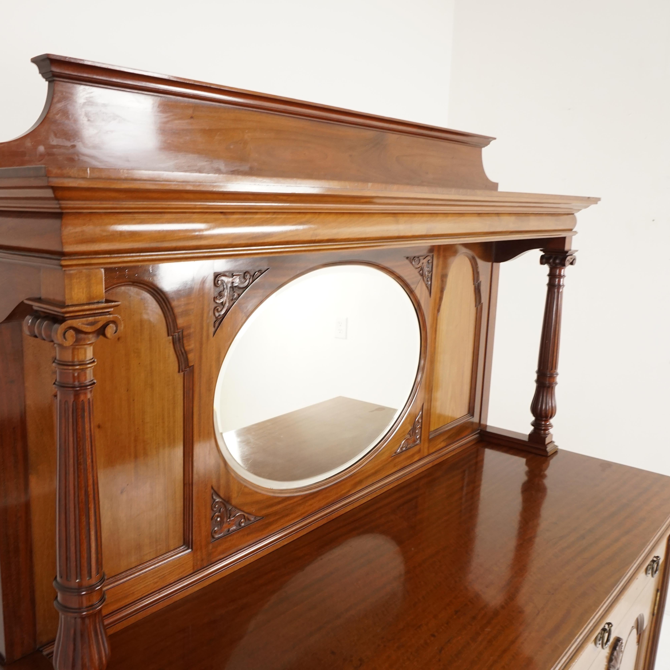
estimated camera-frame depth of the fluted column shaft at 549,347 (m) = 2.08
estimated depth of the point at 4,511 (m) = 1.16
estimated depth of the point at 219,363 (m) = 1.35
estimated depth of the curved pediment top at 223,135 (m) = 1.33
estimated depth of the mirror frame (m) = 1.82
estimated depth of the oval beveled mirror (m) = 1.64
